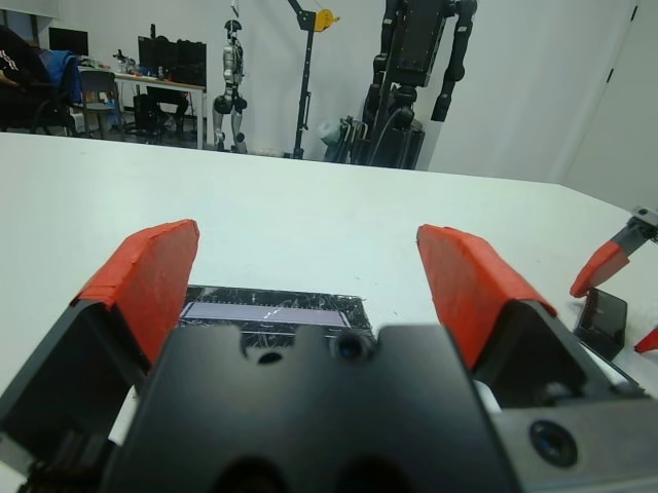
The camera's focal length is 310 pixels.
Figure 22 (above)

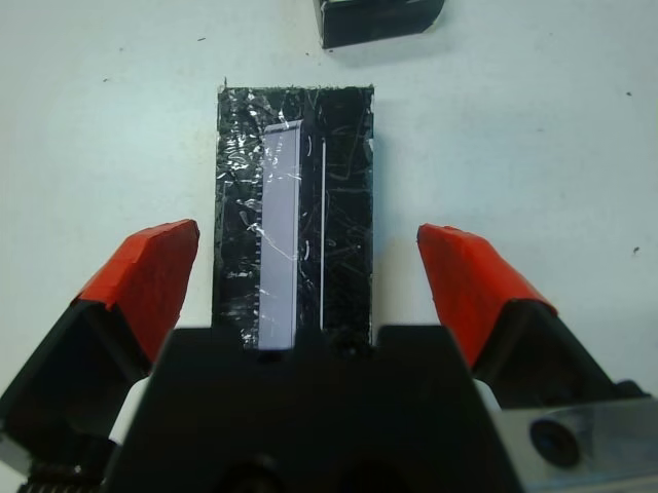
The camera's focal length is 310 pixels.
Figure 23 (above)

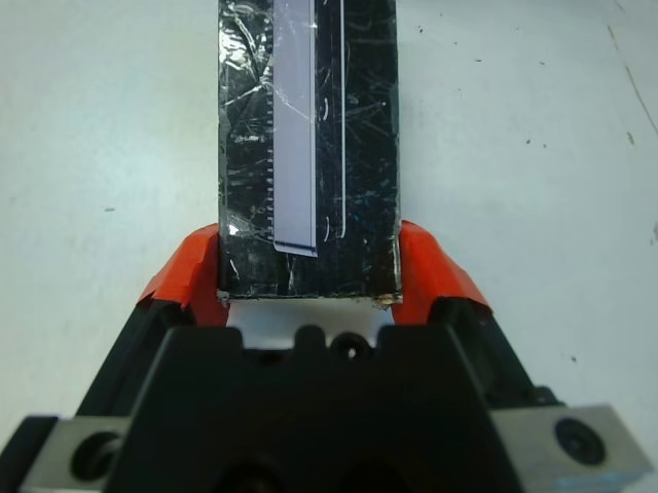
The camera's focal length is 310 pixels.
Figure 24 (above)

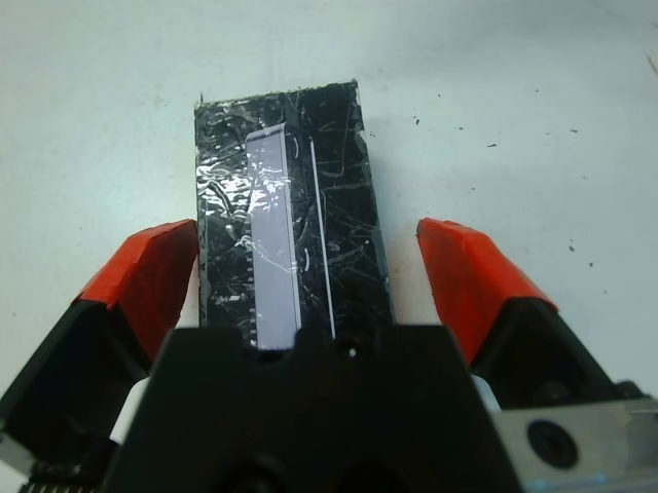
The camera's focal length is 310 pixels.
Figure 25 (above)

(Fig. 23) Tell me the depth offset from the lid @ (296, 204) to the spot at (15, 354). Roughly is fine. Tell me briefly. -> I'd say 2 centimetres.
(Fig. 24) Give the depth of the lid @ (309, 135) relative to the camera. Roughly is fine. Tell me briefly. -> Somewhere near 11 centimetres.
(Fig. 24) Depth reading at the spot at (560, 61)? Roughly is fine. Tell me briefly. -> I'd say 18 centimetres.
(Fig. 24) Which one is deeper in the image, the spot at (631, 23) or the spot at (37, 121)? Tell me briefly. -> The spot at (631, 23), by depth.
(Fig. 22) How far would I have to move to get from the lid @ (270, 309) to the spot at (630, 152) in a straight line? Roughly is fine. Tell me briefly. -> Just about 281 centimetres.
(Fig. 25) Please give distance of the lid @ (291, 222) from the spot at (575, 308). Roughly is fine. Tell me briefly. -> It comes to 11 centimetres.
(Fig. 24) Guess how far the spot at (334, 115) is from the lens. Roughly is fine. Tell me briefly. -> About 11 centimetres from the camera.
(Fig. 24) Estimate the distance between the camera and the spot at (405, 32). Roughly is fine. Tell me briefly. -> It's 18 centimetres away.
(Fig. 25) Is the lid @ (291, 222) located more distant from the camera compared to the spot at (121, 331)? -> yes
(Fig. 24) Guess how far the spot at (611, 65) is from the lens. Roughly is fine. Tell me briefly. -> Depth: 18 centimetres.
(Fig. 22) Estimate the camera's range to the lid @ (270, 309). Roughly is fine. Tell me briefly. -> Somewhere near 17 centimetres.
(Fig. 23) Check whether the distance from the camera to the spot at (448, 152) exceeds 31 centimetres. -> no
